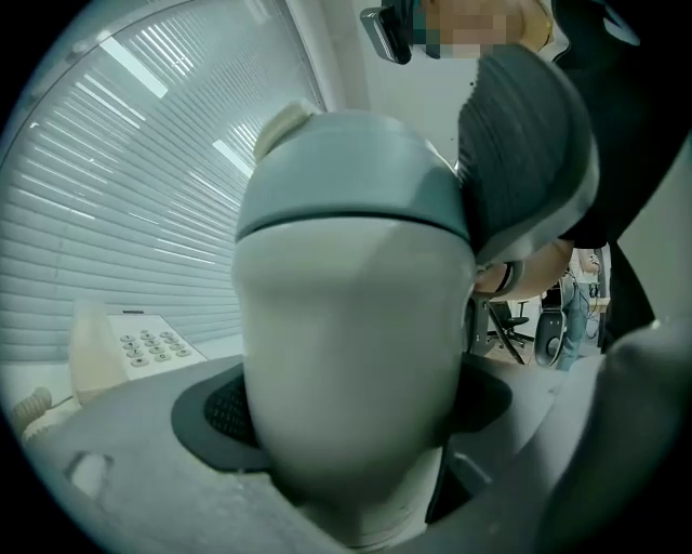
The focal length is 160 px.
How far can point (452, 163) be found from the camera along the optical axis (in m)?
2.390
